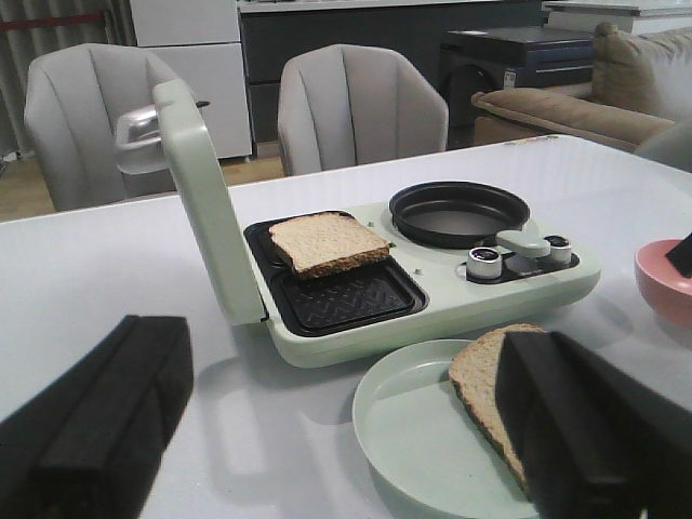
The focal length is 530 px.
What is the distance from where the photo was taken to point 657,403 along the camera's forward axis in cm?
7.7

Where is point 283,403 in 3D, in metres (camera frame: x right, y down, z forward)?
(-0.054, 0.146, 0.460)

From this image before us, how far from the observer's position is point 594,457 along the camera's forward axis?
0.246 ft

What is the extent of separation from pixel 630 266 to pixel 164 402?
0.68m

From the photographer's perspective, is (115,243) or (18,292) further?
(115,243)

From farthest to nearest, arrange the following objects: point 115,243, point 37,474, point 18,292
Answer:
1. point 115,243
2. point 18,292
3. point 37,474

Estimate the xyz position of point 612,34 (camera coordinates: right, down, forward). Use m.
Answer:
(0.882, -0.668, 1.776)

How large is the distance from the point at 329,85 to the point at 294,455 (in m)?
1.19

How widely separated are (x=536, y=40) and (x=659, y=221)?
155.6 cm

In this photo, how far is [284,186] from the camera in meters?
0.93

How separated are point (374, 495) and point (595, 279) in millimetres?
313

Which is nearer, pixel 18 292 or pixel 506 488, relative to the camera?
pixel 506 488

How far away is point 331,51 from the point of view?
1.46 meters

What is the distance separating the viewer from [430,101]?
1434 millimetres

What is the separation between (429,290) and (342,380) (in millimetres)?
117

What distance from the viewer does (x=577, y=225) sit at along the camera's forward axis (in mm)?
770

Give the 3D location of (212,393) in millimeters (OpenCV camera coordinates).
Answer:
(-120, 140, 474)

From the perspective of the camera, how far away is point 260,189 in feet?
3.02

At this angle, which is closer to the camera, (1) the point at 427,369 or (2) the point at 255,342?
(1) the point at 427,369

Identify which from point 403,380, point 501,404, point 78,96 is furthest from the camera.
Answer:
point 78,96

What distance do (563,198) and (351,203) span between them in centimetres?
34.2

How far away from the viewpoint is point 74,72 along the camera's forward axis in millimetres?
1552

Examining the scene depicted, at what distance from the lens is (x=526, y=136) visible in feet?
5.85
